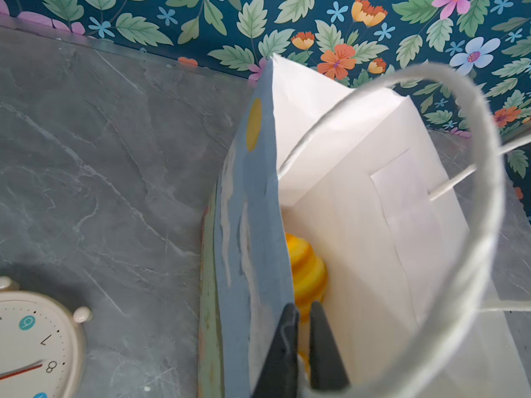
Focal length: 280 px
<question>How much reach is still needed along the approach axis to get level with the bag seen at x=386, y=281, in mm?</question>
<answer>91 mm more.</answer>
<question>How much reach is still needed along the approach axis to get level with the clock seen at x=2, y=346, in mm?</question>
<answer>81 mm more.</answer>
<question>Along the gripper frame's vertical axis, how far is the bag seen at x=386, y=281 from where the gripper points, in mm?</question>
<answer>It's 88 mm down in the gripper's frame.</answer>
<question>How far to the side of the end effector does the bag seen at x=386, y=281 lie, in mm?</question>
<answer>Just about 64 mm right.</answer>
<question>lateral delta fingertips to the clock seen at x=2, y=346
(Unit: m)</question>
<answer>0.245 m left.</answer>
